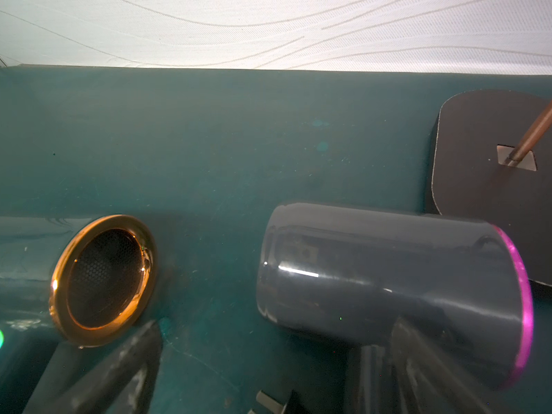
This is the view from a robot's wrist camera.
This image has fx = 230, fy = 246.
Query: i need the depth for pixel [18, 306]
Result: 13.3 centimetres.
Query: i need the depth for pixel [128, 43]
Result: 47.6 centimetres.
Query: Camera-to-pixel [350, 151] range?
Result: 26.7 centimetres.
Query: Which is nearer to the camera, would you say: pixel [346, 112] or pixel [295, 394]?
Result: Pixel [295, 394].
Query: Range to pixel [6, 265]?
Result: 13.8 centimetres.
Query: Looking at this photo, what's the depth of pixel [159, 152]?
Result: 30.2 centimetres.
